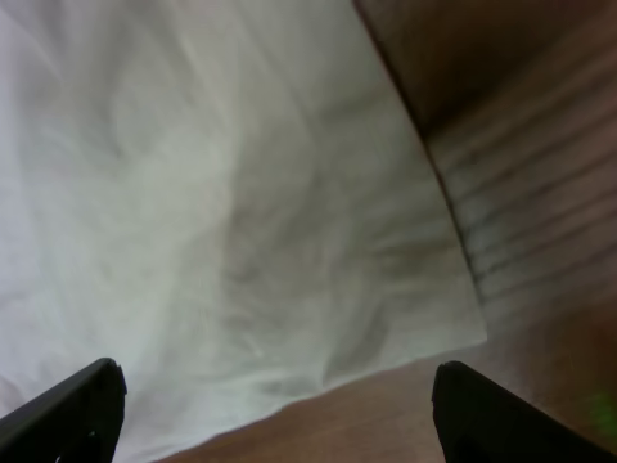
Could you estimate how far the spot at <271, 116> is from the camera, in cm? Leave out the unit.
12.7
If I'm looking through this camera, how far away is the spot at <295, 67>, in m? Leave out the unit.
0.119
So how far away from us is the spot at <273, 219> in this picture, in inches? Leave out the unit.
5.7
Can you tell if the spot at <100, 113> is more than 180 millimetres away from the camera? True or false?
false
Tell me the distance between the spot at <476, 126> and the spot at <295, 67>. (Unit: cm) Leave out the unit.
5.4
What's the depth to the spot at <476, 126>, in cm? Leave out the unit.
12.2
